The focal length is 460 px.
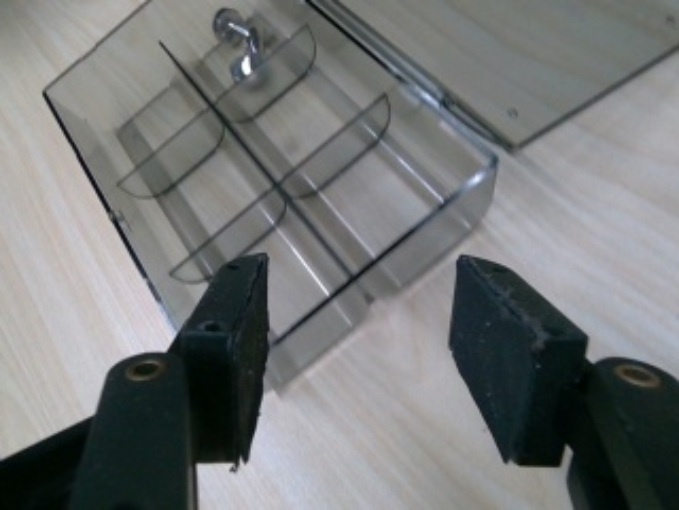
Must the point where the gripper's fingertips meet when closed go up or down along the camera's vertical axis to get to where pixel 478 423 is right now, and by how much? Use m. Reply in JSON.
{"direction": "down", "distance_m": 0.055}

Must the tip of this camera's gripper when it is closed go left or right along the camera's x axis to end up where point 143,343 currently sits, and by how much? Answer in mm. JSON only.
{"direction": "left", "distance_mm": 96}

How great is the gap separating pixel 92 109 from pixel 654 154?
26.8 centimetres

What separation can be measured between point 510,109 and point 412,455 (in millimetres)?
151

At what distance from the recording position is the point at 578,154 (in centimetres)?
19.4

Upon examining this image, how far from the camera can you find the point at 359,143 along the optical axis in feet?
0.70

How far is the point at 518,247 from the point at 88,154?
199 mm

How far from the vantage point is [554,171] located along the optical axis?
7.64 inches

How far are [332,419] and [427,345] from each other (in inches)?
1.89

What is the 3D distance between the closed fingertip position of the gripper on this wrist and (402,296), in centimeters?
8.4

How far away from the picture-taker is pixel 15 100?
0.966 feet

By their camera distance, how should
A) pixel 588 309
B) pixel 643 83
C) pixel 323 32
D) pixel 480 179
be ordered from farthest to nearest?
pixel 323 32, pixel 643 83, pixel 588 309, pixel 480 179

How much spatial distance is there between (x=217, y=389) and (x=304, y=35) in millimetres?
204

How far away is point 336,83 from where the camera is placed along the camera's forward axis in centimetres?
23.1

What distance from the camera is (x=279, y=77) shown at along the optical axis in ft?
0.79

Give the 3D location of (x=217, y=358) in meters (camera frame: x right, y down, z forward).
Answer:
(-0.018, 0.016, 0.069)

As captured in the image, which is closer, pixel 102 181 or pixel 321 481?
pixel 321 481

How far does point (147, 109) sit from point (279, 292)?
143 millimetres

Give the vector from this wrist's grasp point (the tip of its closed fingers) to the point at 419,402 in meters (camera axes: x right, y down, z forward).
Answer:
(0.027, 0.050, 0.066)

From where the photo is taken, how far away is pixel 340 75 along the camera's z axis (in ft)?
0.76

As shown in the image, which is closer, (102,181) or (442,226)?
(442,226)

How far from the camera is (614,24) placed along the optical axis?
0.21 m

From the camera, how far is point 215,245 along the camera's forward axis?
0.721 ft

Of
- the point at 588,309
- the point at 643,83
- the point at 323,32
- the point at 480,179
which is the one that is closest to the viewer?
the point at 480,179

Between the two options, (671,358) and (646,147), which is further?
(646,147)

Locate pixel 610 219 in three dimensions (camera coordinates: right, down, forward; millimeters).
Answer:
(104, -14, 183)

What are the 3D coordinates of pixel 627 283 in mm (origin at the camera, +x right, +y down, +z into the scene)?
(106, 11, 175)
